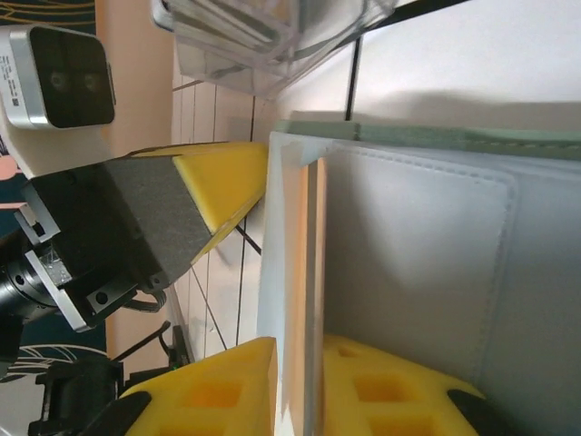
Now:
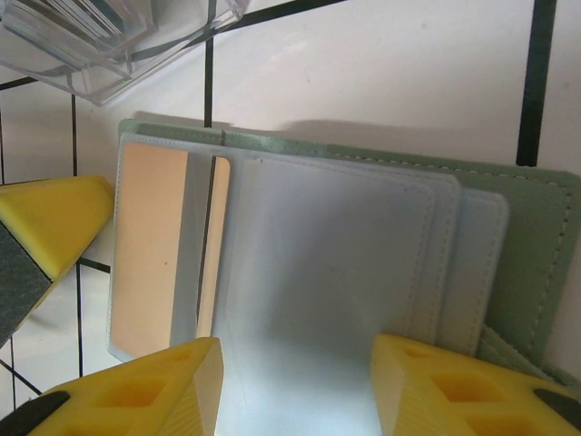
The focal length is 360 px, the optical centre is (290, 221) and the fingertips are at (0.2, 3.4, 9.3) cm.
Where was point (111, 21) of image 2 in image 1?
[259, 32]
